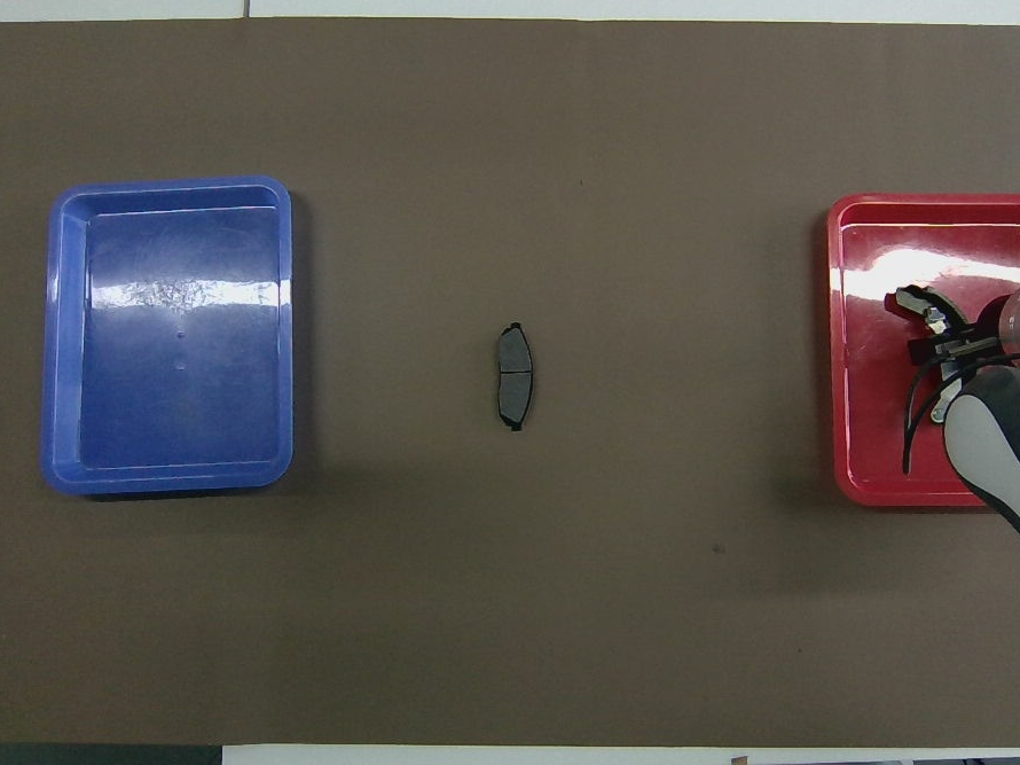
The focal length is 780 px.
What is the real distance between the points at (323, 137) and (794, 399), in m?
0.601
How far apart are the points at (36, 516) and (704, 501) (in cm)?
71.4
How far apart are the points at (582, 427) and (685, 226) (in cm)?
25.2
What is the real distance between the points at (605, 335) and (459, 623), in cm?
34.2
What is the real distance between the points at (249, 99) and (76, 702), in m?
0.670
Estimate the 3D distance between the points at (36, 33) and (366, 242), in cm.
46.4
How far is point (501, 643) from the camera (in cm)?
82.0
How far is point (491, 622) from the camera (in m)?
0.822
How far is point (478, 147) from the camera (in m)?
0.887
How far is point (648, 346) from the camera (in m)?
0.856
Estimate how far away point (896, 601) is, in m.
0.829
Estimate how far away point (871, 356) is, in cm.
85.3
